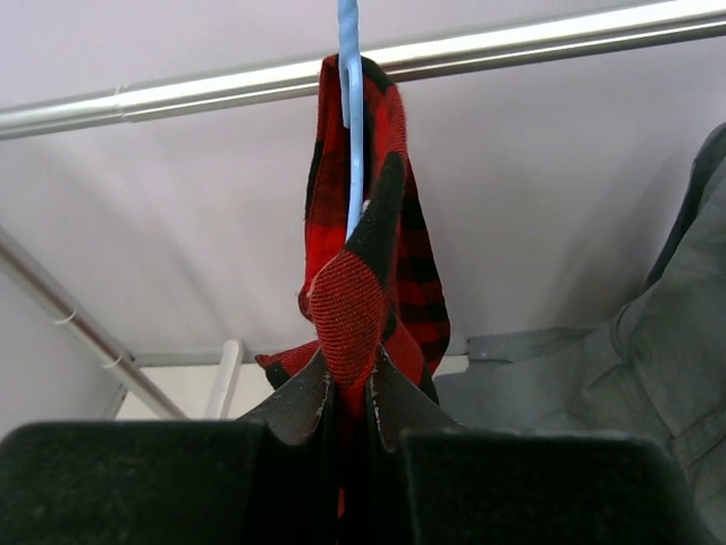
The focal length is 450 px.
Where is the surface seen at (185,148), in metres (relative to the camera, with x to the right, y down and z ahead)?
(-0.201, -0.145, 0.501)

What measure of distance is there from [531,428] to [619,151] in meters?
0.36

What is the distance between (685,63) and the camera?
1.310 feet

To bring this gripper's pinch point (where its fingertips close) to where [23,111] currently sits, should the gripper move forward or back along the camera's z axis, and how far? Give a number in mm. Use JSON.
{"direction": "forward", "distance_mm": 126}

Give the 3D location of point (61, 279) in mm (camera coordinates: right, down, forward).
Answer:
(-475, 6, 694)

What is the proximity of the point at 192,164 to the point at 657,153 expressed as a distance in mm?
512

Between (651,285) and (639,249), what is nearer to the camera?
(651,285)

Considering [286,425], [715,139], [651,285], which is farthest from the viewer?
[651,285]

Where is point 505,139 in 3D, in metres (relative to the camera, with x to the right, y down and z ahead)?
(0.149, -0.144, 0.464)

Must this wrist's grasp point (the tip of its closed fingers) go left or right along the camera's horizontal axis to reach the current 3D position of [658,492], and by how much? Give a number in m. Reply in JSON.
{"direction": "right", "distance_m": 0.025}

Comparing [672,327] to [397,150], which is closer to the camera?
[397,150]

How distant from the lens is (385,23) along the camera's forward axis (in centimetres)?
39.5

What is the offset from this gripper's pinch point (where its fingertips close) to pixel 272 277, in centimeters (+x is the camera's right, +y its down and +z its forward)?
(-12.8, -1.8, 50.1)

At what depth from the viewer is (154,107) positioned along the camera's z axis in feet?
0.82

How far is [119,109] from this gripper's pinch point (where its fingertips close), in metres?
0.21

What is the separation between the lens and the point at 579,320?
2.202 feet

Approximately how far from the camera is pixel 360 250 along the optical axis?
0.10 m

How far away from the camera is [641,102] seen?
42.7cm

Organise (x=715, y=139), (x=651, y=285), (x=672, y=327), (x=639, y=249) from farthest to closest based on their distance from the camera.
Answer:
(x=639, y=249) → (x=651, y=285) → (x=672, y=327) → (x=715, y=139)

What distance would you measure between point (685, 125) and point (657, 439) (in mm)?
328

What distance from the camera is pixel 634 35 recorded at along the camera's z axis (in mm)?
195

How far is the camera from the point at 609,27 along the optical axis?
19.3 cm

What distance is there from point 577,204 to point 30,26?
0.60m

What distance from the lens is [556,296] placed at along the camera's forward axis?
635 mm

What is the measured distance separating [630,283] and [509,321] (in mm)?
172

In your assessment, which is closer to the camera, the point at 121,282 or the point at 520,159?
the point at 520,159

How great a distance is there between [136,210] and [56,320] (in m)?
0.20
